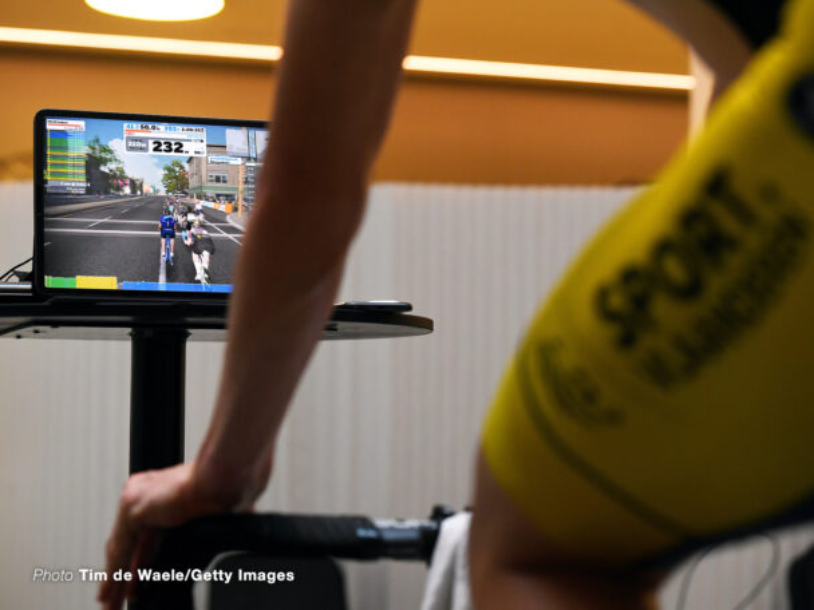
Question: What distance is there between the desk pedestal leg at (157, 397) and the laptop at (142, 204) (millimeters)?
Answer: 331 mm

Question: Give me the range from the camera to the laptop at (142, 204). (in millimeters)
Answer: 2068 mm, roughly.

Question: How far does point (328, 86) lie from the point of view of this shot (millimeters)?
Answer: Depth: 1021 mm.

